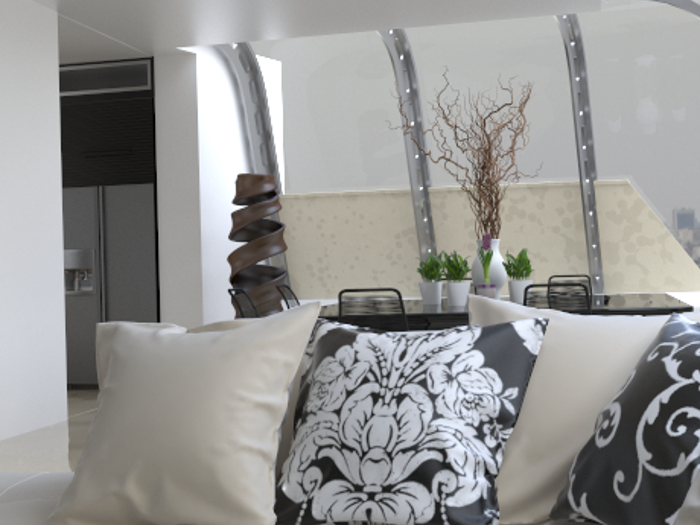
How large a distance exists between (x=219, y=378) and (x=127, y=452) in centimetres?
25

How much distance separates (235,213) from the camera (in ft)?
37.2

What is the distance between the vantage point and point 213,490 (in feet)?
9.40

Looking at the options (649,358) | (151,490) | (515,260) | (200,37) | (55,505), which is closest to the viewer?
(649,358)

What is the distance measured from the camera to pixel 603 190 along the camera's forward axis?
1156cm

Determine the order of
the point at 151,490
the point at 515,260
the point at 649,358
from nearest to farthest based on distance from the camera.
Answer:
the point at 649,358
the point at 151,490
the point at 515,260

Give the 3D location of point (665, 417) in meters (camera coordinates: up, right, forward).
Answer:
(-0.30, 0.60, 2.54)

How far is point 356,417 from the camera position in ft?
9.42

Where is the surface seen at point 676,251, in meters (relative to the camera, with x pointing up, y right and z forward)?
(0.09, 2.82, 11.46)

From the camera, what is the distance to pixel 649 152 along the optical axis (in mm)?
11373

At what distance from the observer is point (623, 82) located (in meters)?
11.3

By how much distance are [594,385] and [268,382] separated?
0.71 m

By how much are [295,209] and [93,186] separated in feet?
6.02

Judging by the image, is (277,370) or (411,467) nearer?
(411,467)

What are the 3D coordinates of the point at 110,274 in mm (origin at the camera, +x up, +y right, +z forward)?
(-106, -2085, 12181)

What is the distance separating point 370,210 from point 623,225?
2.37 m

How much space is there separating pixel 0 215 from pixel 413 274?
459cm

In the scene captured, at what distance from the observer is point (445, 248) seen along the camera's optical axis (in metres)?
12.3

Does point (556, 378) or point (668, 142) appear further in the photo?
point (668, 142)

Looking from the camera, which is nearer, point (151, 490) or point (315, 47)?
point (151, 490)

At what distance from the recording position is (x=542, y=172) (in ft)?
38.7

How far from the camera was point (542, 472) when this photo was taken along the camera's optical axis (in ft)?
9.45

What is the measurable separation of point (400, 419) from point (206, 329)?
61cm
